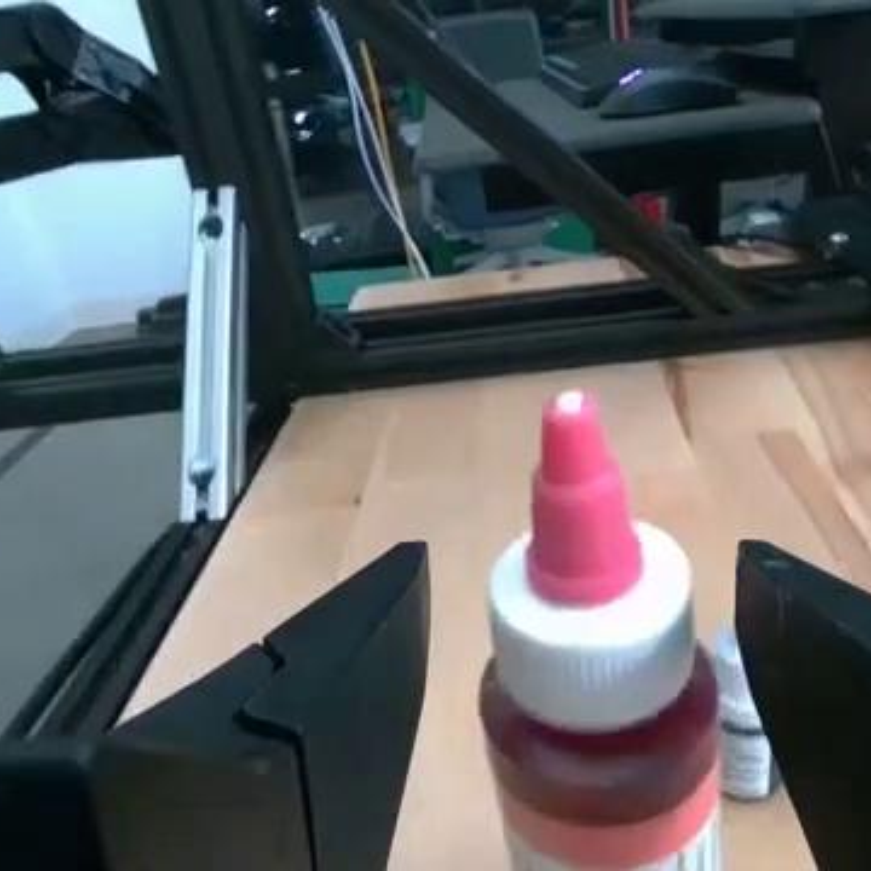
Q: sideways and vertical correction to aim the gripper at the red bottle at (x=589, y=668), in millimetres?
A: Left 2 mm / down 3 mm
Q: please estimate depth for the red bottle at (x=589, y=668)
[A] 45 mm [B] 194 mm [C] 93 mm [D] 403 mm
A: C
